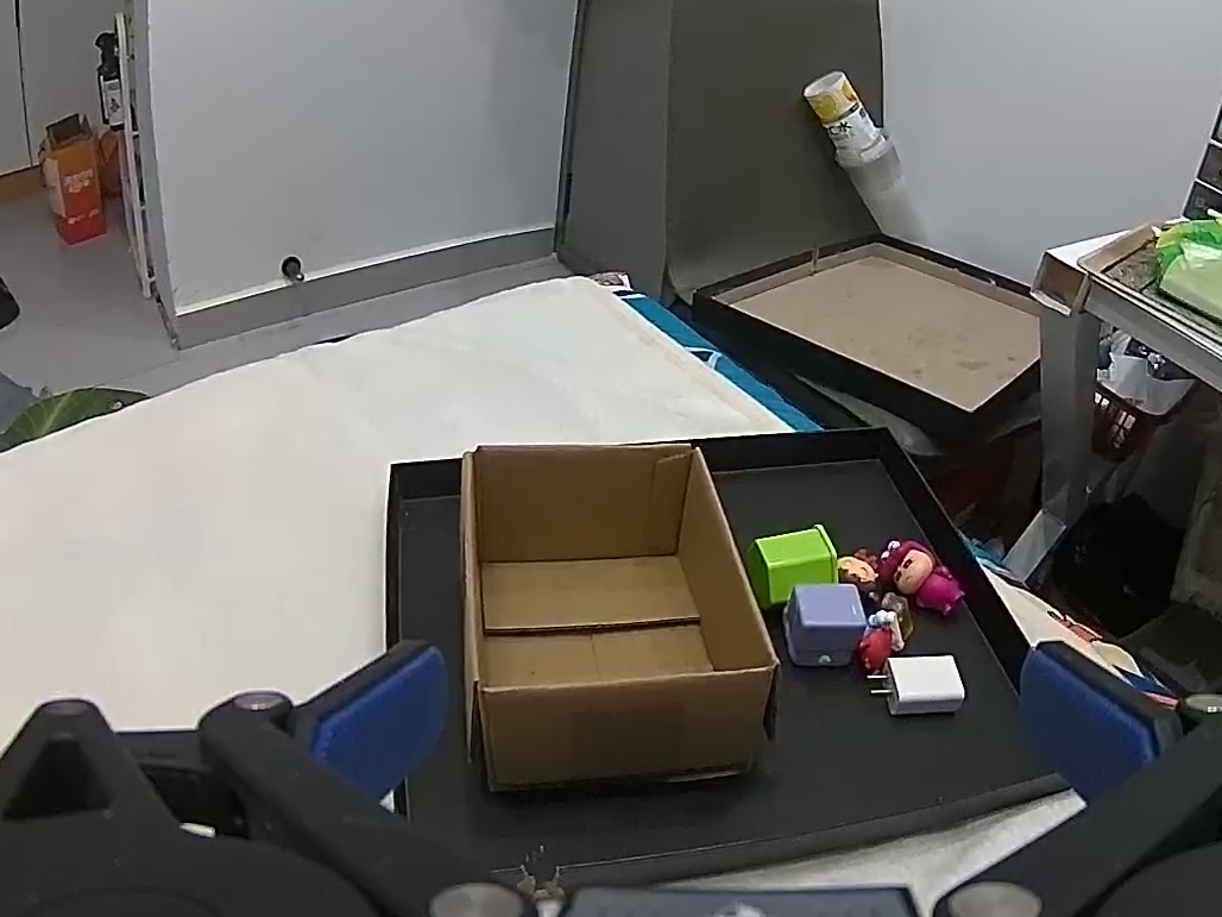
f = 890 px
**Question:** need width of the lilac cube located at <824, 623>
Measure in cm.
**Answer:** 5.4 cm.

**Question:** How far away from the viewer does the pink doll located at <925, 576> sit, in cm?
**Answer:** 63.7 cm.

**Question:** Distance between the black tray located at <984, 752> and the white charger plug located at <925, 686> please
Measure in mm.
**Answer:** 61 mm.

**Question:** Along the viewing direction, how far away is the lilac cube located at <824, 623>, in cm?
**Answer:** 56.3 cm.

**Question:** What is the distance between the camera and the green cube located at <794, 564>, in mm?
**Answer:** 600 mm.

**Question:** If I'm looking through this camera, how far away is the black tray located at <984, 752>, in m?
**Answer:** 0.546 m.

